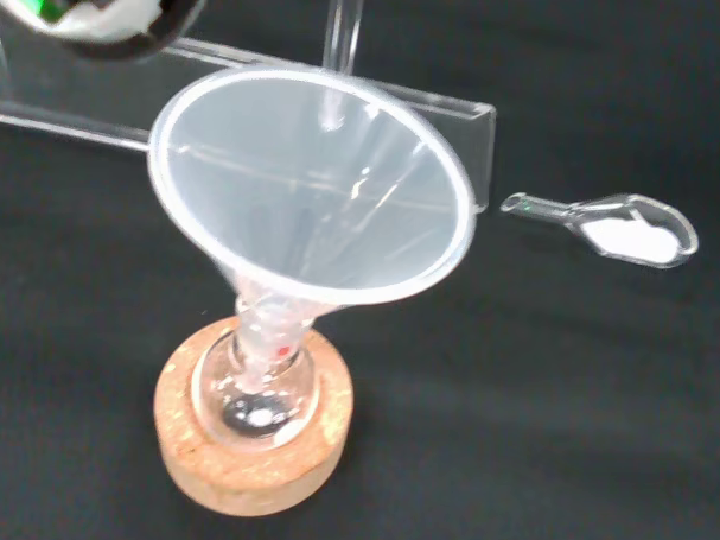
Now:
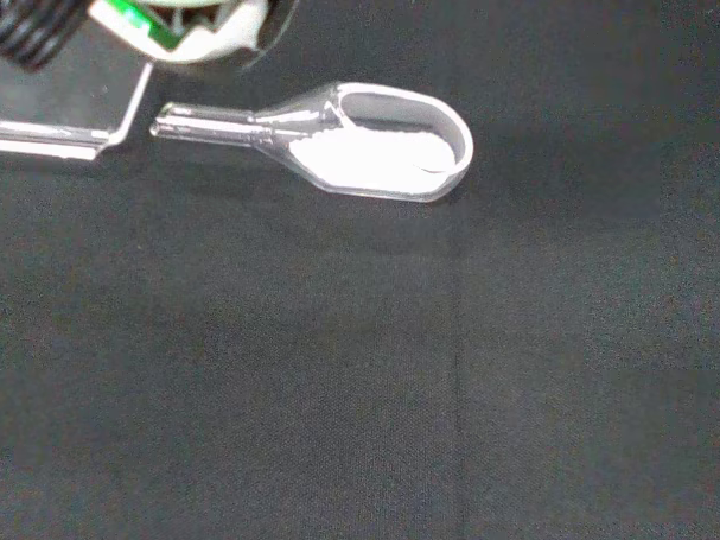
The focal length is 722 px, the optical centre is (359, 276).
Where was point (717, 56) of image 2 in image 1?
out of view
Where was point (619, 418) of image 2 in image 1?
out of view
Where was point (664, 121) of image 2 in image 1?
out of view
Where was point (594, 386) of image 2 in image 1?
out of view
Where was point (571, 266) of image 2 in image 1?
out of view
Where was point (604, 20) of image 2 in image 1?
out of view
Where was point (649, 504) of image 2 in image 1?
out of view
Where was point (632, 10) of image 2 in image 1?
out of view
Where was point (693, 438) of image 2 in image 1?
out of view
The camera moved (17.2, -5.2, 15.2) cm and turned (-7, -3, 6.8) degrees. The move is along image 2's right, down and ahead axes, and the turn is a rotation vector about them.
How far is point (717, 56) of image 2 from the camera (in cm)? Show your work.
In image 1: out of view, so can't triangulate
Depth by eye ≈ 30.9 cm
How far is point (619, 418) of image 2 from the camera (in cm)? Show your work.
In image 1: out of view, so can't triangulate
Depth by eye ≈ 22.7 cm
